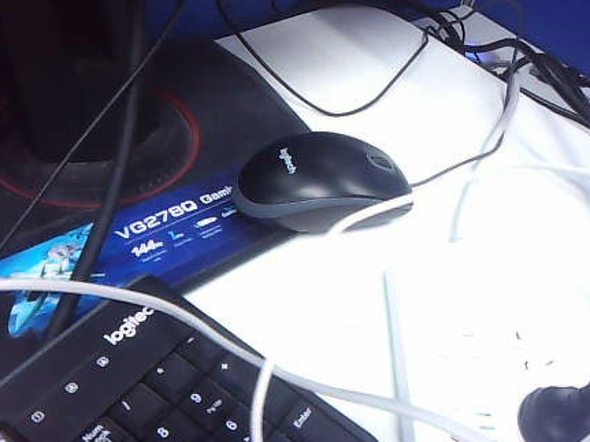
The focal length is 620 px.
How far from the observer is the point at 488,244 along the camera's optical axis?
34.4 cm

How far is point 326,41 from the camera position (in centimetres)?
52.6

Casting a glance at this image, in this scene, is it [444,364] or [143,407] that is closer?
[143,407]

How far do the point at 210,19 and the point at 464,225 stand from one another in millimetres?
261

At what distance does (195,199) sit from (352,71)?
0.656 ft

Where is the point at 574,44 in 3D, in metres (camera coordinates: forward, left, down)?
(0.647, -0.297, -0.188)

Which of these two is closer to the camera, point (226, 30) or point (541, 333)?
point (541, 333)

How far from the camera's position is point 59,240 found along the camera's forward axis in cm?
33.5

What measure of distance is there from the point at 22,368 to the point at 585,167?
1.263 ft

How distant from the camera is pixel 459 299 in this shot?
31.4 centimetres

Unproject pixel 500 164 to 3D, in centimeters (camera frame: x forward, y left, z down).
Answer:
(43.6, -14.7, -4.0)

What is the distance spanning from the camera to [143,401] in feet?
0.869

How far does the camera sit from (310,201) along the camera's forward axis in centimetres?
34.3

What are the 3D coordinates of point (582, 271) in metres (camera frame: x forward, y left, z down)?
(0.371, -0.178, 0.031)

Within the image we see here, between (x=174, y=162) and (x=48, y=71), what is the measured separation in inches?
3.25

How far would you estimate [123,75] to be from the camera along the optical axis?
36.5 cm

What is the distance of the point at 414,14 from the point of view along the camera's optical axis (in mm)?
635

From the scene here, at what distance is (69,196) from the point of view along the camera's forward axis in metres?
0.356

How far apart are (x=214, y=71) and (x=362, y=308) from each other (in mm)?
214

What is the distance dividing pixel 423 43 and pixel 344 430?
37.2 cm

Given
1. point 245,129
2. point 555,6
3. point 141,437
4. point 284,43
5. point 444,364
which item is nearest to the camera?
point 141,437

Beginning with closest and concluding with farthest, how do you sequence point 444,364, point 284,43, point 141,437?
point 141,437, point 444,364, point 284,43

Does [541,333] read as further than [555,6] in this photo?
No
